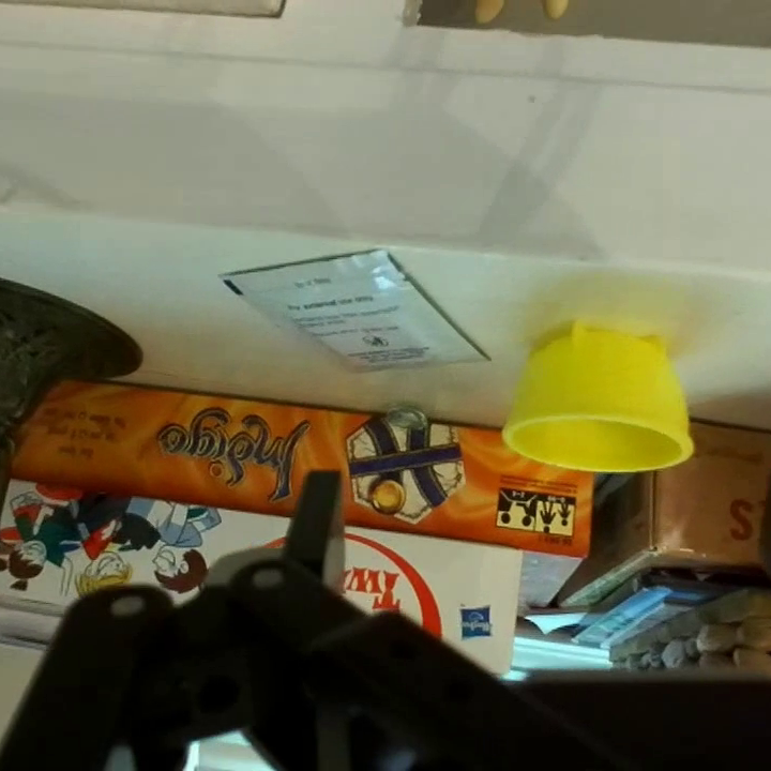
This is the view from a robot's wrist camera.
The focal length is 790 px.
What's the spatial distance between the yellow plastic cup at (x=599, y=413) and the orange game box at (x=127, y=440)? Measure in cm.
22.9cm
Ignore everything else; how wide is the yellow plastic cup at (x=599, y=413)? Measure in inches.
2.1in
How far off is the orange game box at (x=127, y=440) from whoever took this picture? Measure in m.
0.362m
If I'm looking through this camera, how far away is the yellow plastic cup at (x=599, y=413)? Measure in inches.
9.0in
